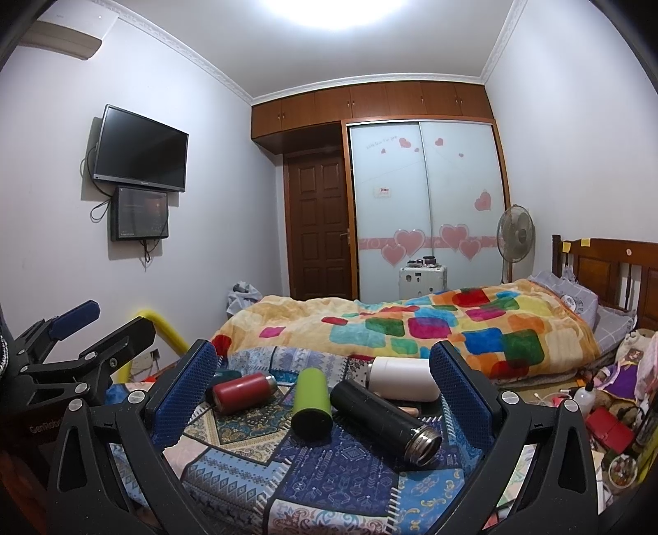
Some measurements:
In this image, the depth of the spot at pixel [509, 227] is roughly 1.440 meters.
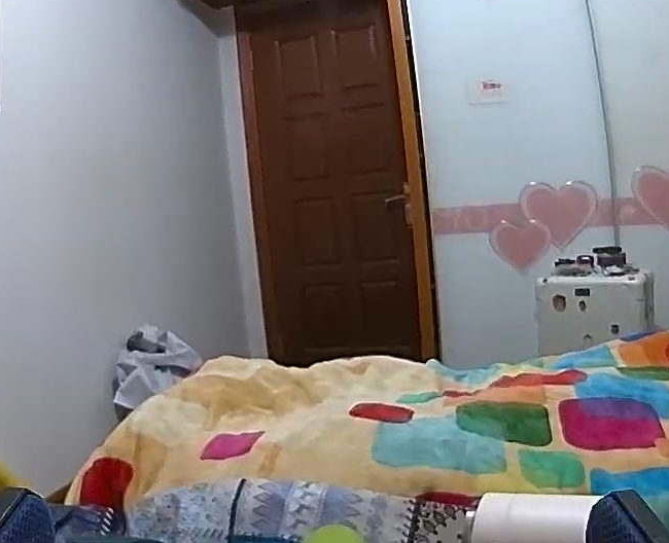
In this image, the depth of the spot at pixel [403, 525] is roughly 0.714 meters.
